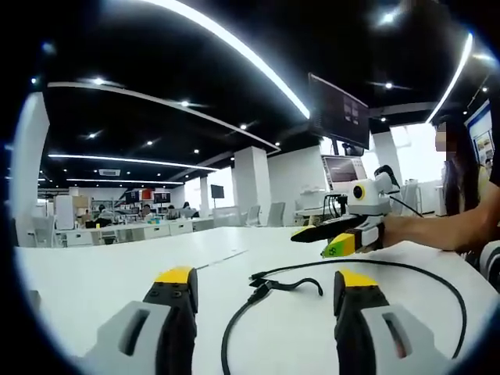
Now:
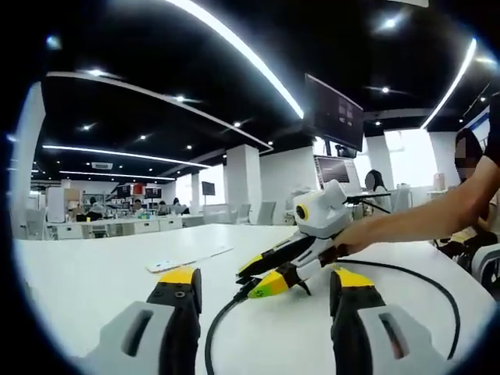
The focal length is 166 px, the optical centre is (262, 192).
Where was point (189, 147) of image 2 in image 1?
[196, 151]
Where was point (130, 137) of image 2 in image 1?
[137, 143]
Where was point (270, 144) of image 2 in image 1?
[277, 145]
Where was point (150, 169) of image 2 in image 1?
[158, 174]
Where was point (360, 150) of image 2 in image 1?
[367, 148]
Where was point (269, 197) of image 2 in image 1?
[278, 198]
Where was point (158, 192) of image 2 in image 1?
[167, 197]
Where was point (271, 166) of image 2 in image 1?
[279, 167]
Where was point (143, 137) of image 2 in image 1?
[149, 143]
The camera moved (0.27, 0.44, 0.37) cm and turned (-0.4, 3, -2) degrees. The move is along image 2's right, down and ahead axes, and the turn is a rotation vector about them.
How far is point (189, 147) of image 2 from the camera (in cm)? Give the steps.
Match in image 1: (196, 151)
Lens distortion: too large to triangulate
Depth ≈ 456.7 cm
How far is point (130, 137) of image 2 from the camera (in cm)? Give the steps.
Match in image 1: (137, 143)
Lens distortion: too large to triangulate
Depth ≈ 316.5 cm
